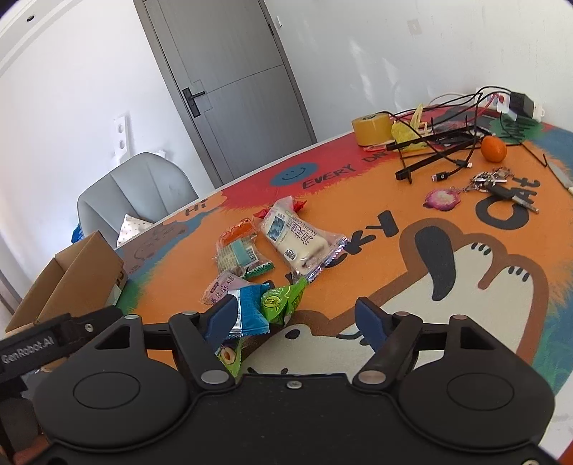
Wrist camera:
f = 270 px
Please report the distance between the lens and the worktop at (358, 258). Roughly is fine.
26 cm.
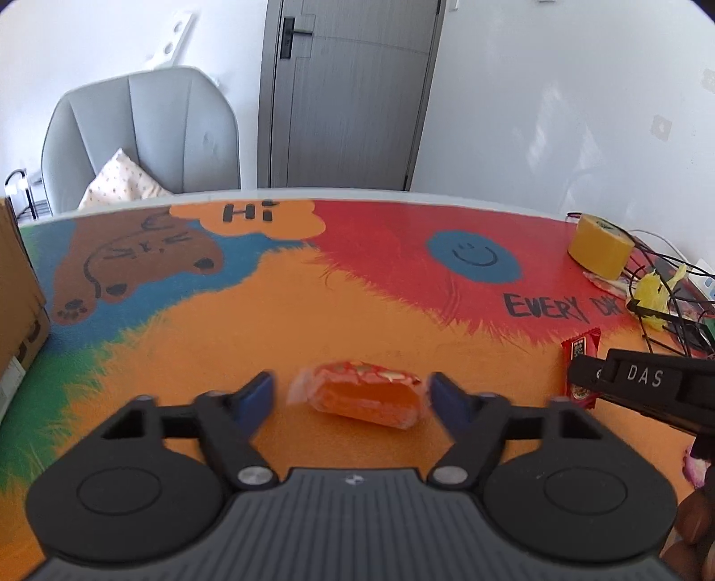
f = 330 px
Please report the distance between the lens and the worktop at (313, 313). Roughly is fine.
21 cm.
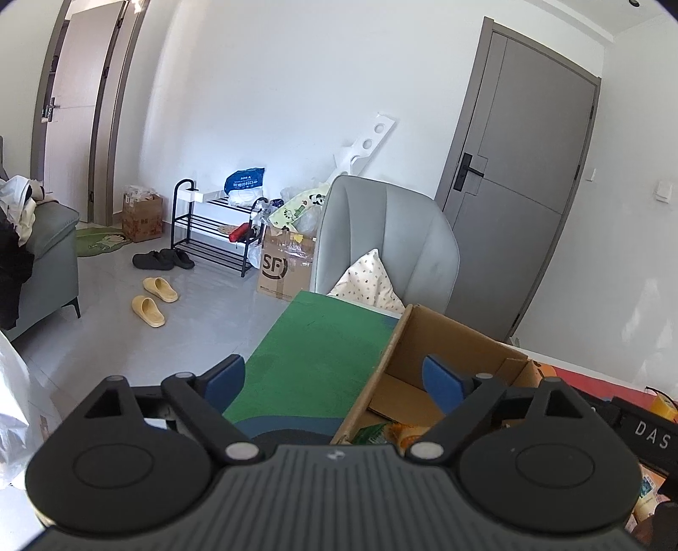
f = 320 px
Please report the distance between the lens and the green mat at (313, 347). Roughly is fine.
39 cm.
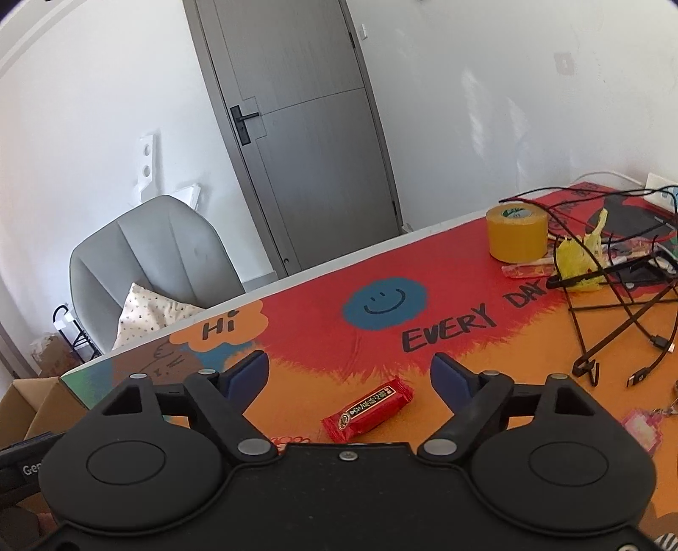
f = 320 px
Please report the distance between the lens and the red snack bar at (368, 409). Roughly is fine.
21 cm.
